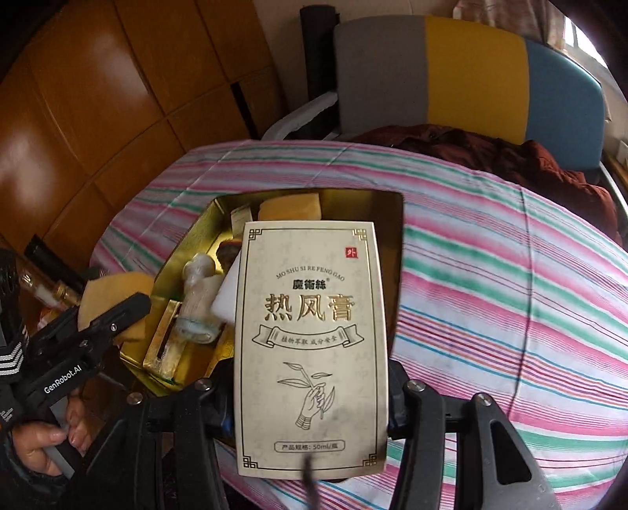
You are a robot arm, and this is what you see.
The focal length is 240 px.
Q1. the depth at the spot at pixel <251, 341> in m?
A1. 0.078

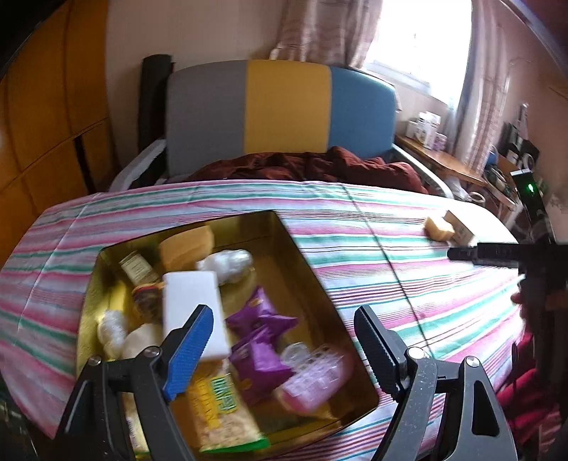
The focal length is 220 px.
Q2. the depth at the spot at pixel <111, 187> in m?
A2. 0.506

